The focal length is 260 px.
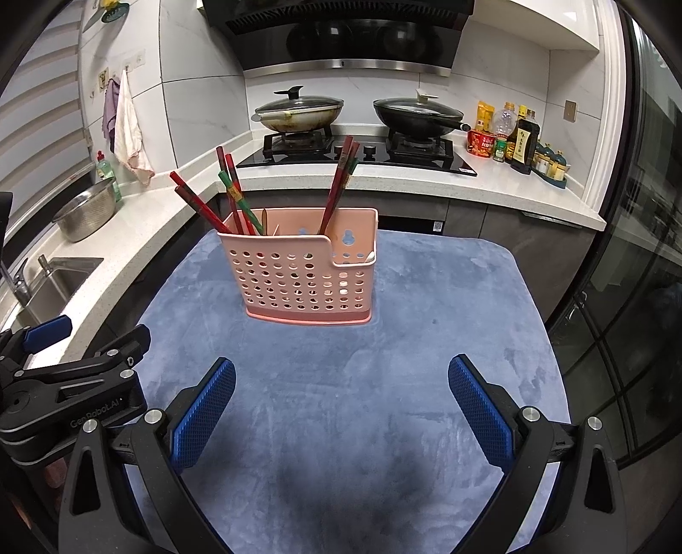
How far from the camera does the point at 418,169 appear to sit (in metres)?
0.688

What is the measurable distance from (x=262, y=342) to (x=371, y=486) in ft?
0.763

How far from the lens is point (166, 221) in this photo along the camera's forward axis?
50.5 cm

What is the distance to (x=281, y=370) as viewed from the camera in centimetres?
31.7

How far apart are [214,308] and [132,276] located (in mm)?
226

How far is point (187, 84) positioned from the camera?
1.842 feet

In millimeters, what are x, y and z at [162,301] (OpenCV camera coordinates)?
(-328, 28, 401)

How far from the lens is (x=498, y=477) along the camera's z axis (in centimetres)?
19.8

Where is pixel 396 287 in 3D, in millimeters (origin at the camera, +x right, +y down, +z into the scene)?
(86, 1, 419)

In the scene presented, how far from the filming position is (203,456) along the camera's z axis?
0.743 ft

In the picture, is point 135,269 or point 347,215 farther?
point 135,269

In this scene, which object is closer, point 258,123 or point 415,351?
point 415,351

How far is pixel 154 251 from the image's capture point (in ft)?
1.547

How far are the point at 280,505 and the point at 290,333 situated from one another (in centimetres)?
22.7

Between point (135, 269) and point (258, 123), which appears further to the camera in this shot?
point (258, 123)

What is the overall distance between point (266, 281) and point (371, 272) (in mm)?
131

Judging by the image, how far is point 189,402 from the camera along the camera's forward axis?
0.230 feet
